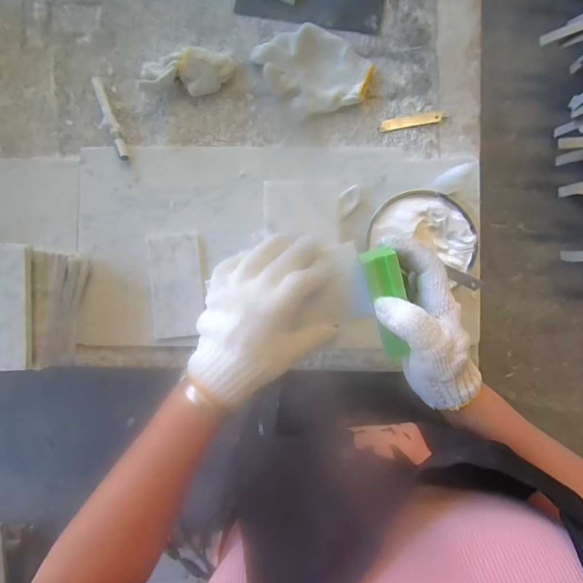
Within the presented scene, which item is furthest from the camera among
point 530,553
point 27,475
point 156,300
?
point 27,475

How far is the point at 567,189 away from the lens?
126.7 centimetres

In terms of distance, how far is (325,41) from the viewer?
50.2cm

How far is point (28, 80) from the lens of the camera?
532 millimetres

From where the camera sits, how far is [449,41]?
517 mm

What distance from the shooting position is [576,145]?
1222 mm

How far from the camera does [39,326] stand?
424 mm

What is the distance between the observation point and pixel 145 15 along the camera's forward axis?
1.735 feet

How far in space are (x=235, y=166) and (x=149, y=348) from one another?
30.6 centimetres

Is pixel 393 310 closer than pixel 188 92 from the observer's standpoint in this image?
Yes

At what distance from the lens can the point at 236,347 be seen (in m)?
0.268

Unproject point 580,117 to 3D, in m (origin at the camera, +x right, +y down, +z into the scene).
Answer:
(1.059, -0.637, 1.205)

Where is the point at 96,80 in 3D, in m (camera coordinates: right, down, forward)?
(-0.298, -0.322, 0.518)

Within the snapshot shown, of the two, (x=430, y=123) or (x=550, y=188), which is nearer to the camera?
(x=430, y=123)

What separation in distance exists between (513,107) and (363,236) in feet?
4.128

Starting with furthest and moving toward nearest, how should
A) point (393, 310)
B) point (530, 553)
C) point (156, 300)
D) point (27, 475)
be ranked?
1. point (27, 475)
2. point (156, 300)
3. point (393, 310)
4. point (530, 553)

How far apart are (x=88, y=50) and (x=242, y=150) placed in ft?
0.954

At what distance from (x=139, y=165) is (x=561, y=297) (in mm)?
1527

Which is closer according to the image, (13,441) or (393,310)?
(393,310)

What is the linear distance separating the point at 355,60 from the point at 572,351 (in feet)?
4.728

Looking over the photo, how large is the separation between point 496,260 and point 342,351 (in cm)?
112.4

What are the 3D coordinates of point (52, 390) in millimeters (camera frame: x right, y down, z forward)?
(-901, 377, 1246)

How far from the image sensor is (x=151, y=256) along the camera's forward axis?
19.44 inches
